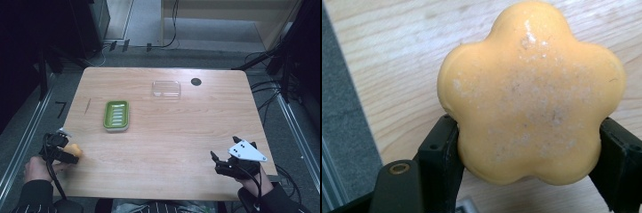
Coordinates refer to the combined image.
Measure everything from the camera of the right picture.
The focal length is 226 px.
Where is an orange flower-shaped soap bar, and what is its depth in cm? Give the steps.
Position in the image: (532, 94)
Edges: (458, 46), (598, 156)
Span in the image = sqrt((598 - 458)^2 + (156 - 46)^2) = 178 px
True span ≈ 6.2 cm
Distance from the camera = focal length * true span / span in the image = 226 * 6.2 / 178 = 7.9 cm
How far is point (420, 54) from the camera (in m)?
0.112
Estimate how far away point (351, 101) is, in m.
0.765
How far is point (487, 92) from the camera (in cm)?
7.2
